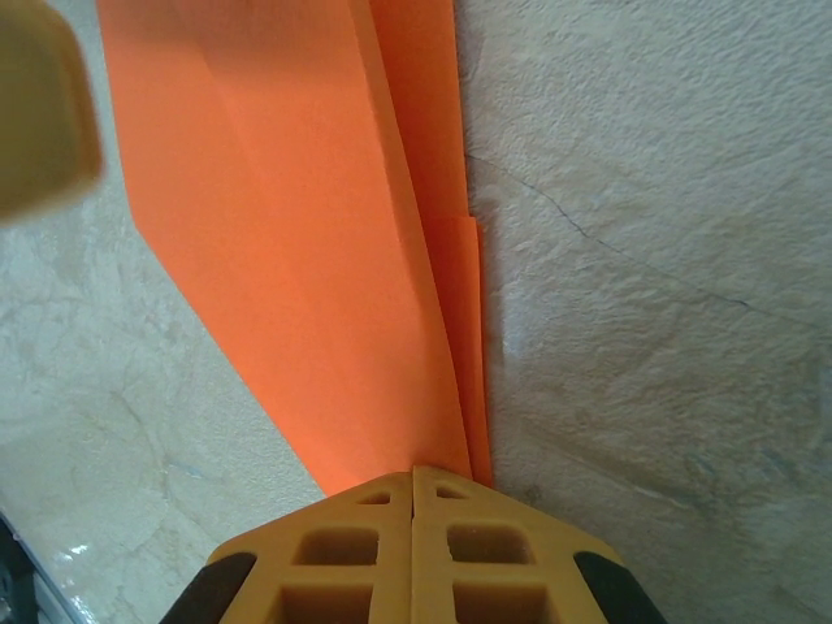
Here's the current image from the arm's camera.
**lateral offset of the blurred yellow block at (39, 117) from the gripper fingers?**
left by 3.0 cm

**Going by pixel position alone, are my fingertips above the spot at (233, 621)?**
yes

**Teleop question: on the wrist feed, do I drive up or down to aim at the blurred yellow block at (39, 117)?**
up

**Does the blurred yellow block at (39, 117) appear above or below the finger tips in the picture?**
above

